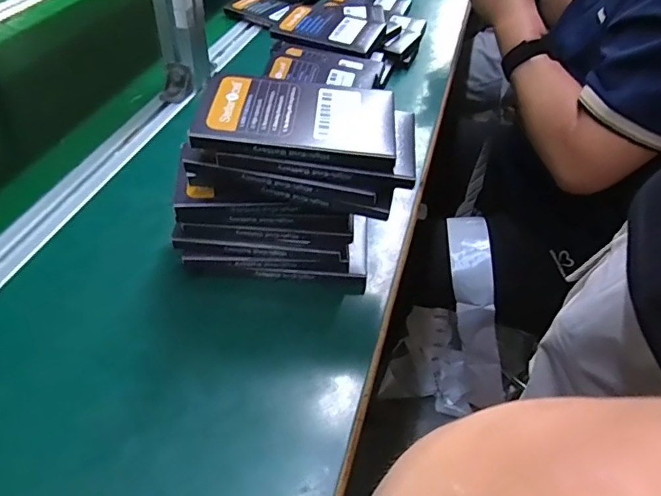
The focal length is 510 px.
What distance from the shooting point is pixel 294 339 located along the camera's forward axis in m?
0.41

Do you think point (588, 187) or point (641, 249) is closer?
point (641, 249)

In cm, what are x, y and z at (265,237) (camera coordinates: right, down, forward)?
(-5.2, -0.9, 41.0)

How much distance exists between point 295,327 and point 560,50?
20.07 inches

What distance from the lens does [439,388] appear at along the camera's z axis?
1.20 metres

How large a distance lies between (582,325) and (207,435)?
298 mm

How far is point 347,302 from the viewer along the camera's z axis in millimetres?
425

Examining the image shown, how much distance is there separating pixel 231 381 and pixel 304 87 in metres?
0.22

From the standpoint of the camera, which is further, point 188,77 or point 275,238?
point 188,77

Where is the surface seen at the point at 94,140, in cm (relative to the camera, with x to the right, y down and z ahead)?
(-26.9, -12.3, 59.1)

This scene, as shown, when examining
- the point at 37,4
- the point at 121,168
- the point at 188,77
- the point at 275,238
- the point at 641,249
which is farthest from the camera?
the point at 37,4

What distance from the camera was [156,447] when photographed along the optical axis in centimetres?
33.7

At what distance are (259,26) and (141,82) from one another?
24.0 cm

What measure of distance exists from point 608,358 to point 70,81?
1281 millimetres

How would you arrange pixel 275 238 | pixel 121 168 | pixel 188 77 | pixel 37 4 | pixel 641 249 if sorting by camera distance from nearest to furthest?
pixel 641 249, pixel 275 238, pixel 121 168, pixel 188 77, pixel 37 4

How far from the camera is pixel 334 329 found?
41.3cm

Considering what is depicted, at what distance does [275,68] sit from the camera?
2.035ft

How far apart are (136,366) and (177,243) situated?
0.323ft

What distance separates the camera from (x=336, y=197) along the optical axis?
1.176 feet

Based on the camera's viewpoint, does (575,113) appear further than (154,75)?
No

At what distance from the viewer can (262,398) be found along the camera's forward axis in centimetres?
37.4

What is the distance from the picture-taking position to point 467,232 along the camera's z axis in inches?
32.61

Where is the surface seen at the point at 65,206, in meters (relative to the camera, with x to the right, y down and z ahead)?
(-0.251, -0.039, 0.495)
